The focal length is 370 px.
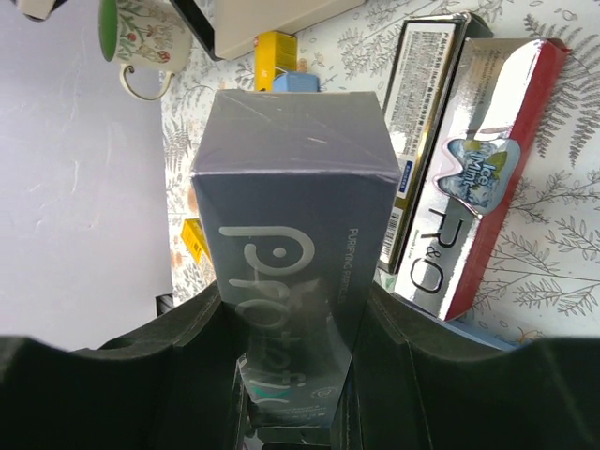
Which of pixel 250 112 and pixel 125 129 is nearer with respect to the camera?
pixel 250 112

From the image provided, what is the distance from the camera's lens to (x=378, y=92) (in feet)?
1.084

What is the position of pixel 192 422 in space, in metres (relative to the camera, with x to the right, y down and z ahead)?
(-0.023, 0.041, 0.077)

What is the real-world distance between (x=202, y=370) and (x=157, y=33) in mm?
593

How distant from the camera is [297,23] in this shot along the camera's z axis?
14.59 inches

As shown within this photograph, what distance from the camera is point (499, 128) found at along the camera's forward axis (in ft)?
0.724

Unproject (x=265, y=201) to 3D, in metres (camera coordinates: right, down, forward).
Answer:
(-0.007, -0.006, 0.078)

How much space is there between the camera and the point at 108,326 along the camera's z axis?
74.5cm

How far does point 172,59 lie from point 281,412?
0.576 metres

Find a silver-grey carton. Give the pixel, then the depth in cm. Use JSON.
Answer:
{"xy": [294, 234], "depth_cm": 8.5}

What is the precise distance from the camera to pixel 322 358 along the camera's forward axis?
0.130 meters

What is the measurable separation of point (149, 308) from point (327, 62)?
651 mm

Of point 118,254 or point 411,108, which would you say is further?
point 118,254

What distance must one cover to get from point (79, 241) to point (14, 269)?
0.107 meters

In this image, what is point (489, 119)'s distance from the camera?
8.82 inches

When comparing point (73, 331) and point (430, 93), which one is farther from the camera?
point (73, 331)

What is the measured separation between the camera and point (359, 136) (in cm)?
8.3

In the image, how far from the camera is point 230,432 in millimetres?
120
